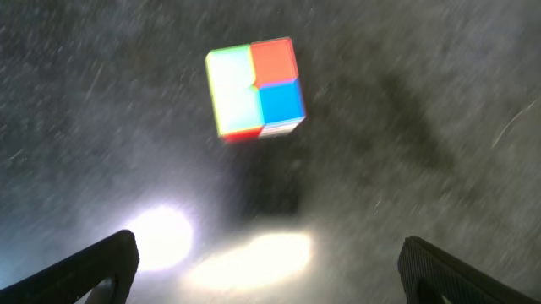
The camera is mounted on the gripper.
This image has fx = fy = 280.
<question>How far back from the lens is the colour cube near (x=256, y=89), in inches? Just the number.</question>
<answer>6</answer>
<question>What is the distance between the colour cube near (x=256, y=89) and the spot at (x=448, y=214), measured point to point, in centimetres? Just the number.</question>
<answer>18</answer>
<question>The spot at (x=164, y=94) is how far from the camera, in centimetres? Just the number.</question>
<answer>21</answer>
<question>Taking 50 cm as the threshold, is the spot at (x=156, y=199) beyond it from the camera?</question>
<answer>no</answer>
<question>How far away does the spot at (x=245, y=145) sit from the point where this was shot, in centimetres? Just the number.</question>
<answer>21</answer>
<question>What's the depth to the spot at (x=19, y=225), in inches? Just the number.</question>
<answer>8</answer>
